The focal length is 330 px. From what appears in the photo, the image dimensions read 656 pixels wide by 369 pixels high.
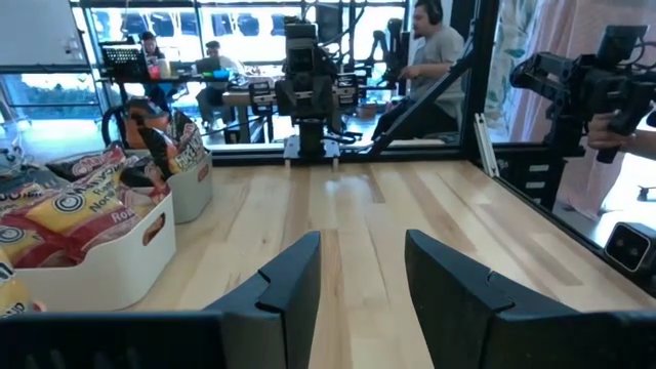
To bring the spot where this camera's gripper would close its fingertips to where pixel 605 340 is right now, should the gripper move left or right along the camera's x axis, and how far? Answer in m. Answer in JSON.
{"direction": "right", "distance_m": 0.021}

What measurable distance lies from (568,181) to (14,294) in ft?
10.539

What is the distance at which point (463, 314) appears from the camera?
0.221 ft

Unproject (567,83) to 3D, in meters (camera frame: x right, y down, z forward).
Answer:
(0.511, -0.227, 0.711)

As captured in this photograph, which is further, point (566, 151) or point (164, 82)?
point (164, 82)

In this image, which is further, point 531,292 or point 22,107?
point 22,107

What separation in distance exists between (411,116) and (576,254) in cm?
42.1

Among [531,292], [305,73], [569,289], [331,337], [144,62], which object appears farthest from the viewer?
[144,62]

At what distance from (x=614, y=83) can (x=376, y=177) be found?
0.470 metres

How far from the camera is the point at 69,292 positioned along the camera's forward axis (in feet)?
1.061

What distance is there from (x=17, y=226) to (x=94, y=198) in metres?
0.061

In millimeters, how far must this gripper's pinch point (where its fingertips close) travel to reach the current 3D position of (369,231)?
379

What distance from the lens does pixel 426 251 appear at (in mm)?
86

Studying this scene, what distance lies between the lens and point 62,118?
3.713m

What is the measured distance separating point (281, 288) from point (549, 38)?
3176 millimetres

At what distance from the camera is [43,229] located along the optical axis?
0.298 metres

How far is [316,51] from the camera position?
0.559m

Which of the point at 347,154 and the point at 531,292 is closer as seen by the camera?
the point at 531,292

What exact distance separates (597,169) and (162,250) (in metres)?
2.979

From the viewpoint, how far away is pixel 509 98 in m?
3.363

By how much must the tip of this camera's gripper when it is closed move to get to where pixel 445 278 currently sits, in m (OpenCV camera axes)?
(0.016, 0.001, -0.034)

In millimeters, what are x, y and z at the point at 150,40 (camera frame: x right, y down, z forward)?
(-1752, -1429, 3182)

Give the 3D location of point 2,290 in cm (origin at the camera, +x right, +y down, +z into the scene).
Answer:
(-20.6, 6.4, 20.7)

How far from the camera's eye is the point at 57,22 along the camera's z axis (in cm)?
331.9

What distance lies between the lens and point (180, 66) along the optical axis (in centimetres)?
330.5

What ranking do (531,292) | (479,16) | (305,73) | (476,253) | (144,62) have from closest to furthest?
1. (531,292)
2. (476,253)
3. (305,73)
4. (479,16)
5. (144,62)

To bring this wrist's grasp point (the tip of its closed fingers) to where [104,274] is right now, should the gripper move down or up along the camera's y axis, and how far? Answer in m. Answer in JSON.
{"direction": "down", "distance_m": 0.064}
